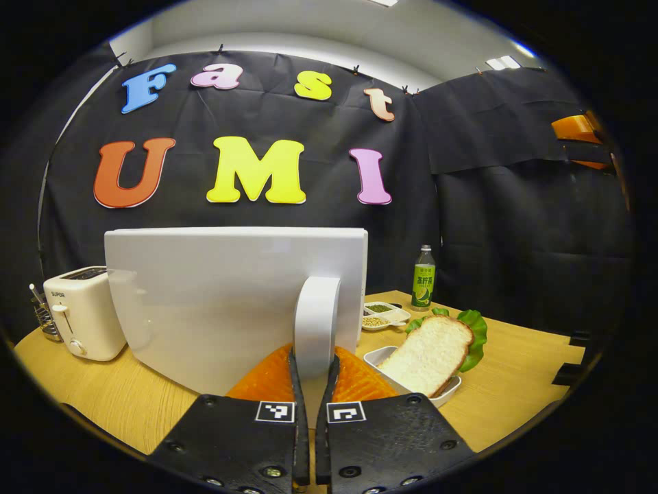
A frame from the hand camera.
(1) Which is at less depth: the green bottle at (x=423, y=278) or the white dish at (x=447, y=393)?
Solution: the white dish
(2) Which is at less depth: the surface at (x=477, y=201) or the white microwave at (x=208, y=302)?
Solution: the white microwave at (x=208, y=302)
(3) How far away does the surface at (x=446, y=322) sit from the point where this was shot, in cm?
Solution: 23.7cm
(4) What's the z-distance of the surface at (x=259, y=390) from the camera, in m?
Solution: 0.074m
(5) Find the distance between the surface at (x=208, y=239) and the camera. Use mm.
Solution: 134mm
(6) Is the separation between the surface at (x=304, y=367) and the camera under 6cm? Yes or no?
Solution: no
